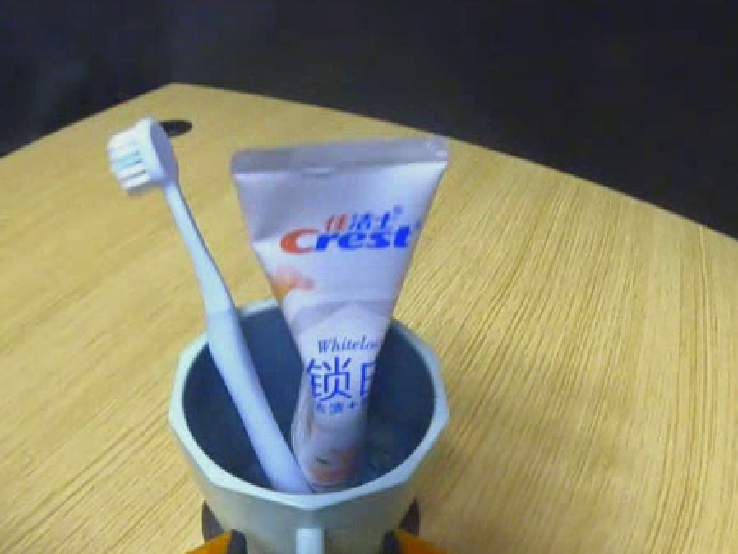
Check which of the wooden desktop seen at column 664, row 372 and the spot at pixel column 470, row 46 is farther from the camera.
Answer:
spot at pixel column 470, row 46
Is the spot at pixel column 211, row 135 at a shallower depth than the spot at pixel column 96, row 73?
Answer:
Yes
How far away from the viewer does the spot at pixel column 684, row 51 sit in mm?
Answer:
301
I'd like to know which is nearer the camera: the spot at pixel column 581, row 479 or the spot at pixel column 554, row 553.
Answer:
spot at pixel column 554, row 553
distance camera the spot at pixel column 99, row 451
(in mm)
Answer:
204
